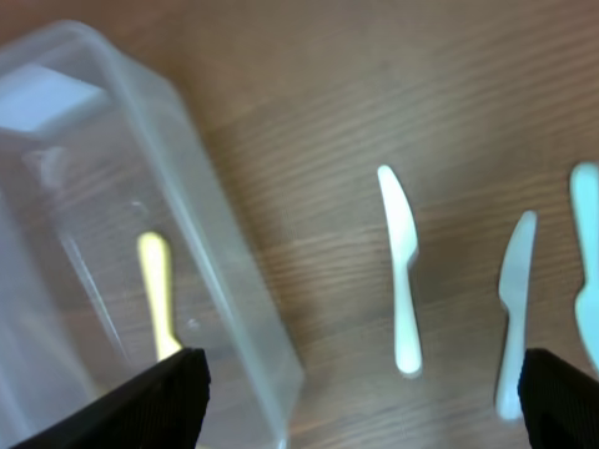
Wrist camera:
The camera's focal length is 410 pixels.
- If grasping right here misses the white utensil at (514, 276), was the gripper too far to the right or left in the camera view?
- left
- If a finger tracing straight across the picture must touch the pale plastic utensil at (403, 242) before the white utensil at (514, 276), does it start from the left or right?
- left
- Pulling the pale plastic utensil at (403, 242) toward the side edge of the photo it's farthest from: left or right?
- left
